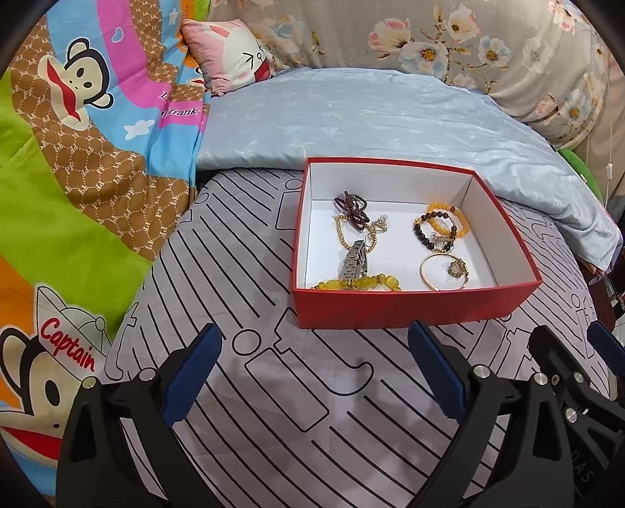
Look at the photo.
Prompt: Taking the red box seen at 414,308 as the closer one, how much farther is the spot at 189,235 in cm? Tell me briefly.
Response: It's 11.4 cm deeper.

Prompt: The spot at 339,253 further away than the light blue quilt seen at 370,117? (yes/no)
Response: No.

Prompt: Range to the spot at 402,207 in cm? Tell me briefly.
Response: The spot at 402,207 sits about 30.5 cm away.

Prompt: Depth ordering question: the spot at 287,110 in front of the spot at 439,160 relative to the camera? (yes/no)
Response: No.

